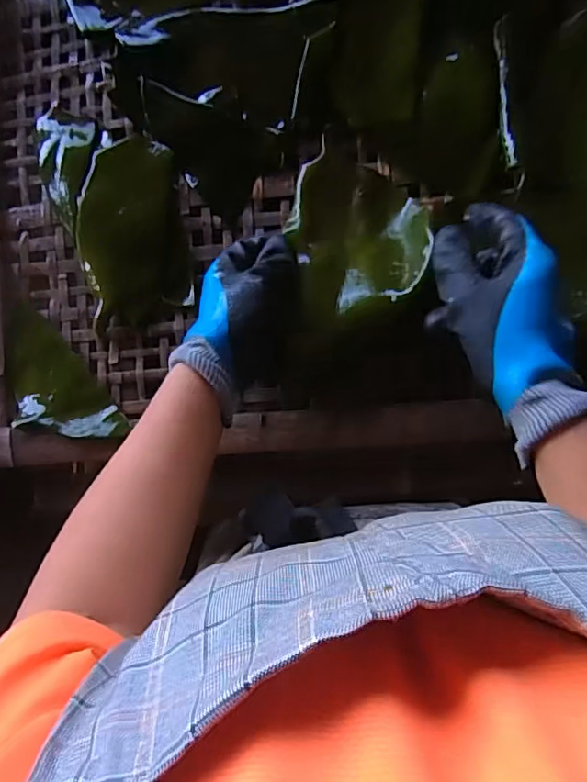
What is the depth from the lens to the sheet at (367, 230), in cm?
46.6
